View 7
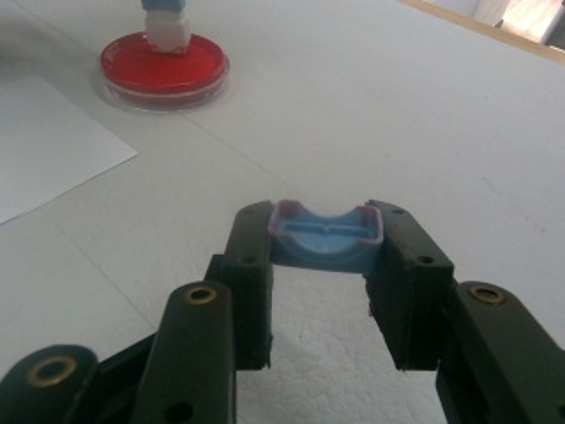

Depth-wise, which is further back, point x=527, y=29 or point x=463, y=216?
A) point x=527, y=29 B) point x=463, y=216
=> A) point x=527, y=29
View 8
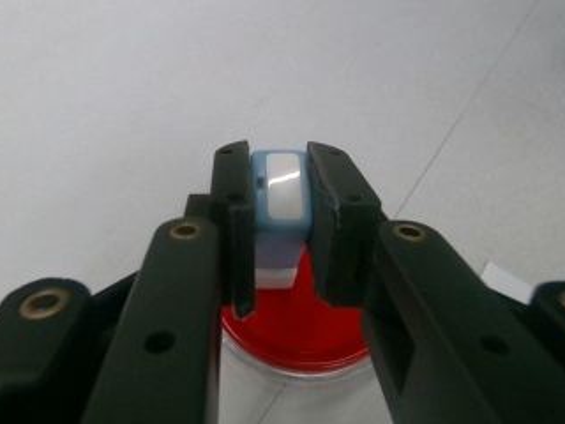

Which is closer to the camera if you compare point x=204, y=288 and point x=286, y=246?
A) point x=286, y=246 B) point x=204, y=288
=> B) point x=204, y=288
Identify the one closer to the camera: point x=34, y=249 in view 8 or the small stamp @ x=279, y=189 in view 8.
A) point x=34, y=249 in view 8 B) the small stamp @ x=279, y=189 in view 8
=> B) the small stamp @ x=279, y=189 in view 8
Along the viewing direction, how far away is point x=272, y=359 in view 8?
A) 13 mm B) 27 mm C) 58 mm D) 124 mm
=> D) 124 mm
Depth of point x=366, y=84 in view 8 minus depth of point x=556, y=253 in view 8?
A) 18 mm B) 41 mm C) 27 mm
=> B) 41 mm
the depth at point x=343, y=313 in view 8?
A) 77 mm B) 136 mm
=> B) 136 mm
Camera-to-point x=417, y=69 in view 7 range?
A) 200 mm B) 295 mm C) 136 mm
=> B) 295 mm
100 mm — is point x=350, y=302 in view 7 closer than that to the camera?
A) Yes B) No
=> B) No
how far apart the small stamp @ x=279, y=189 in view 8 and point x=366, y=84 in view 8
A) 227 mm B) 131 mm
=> B) 131 mm
